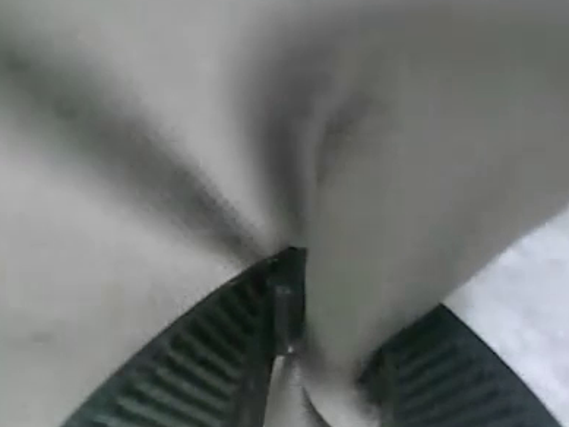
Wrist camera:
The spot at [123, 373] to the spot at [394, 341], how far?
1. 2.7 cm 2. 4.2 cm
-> 2.
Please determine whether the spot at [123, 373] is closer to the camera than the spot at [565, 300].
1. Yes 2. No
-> 1.
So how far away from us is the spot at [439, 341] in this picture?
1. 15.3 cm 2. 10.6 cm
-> 2.
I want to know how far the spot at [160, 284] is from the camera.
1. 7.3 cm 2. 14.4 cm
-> 2.
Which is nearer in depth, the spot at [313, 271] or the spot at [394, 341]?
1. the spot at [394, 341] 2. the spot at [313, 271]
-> 1.
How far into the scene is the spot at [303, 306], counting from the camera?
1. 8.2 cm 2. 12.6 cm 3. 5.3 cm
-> 2.
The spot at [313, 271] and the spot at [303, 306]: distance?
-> 0.8 cm
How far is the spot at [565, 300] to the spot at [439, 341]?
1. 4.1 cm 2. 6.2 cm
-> 1.
